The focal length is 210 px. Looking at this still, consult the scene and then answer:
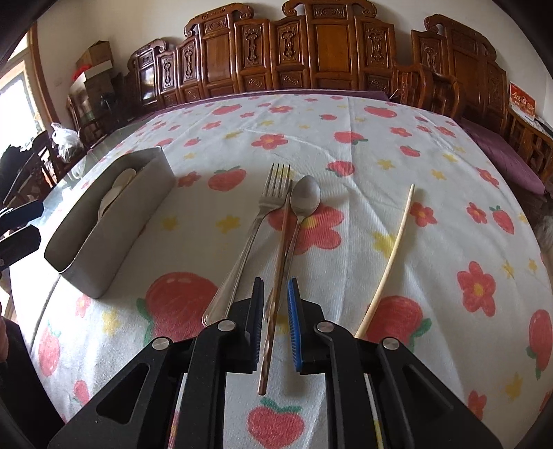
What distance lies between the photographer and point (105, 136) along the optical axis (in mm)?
1132

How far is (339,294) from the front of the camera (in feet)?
0.476

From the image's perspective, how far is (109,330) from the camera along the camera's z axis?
0.454 ft

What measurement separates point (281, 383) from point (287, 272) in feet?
0.272

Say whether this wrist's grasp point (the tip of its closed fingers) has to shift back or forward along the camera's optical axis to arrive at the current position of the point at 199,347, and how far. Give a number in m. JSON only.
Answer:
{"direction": "back", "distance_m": 0.066}

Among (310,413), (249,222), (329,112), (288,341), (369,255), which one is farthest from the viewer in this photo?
(329,112)

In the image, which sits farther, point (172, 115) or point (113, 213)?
point (172, 115)

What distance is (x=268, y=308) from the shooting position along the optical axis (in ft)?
0.474

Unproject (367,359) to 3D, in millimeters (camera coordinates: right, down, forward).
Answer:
(33, 46, 62)

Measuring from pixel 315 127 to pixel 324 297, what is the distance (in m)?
0.297

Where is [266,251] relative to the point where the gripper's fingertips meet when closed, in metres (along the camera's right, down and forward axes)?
(-0.009, -0.021, 0.049)

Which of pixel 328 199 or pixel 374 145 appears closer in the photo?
pixel 328 199

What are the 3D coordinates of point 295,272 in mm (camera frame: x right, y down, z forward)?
(15, 30, 162)

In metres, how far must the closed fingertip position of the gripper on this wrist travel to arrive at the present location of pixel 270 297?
0.024

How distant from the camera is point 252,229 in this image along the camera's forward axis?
0.644 ft

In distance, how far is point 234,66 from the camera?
0.989 m

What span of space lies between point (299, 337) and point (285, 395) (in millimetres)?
68

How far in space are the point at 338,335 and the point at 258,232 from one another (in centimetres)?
13.4

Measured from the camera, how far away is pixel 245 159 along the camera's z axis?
0.281m

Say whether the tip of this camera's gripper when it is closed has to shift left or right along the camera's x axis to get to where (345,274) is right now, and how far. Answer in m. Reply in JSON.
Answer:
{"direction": "right", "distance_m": 0.052}

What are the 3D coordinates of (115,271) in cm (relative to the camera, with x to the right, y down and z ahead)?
(-17.1, 4.1, 17.8)

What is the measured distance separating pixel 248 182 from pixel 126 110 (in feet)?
6.605

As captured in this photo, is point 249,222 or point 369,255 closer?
point 369,255

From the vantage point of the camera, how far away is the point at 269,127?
0.350m

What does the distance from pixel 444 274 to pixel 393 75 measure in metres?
1.128

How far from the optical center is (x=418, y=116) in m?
0.367

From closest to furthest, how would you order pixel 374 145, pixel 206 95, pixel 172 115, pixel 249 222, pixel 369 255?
pixel 369 255
pixel 249 222
pixel 374 145
pixel 172 115
pixel 206 95
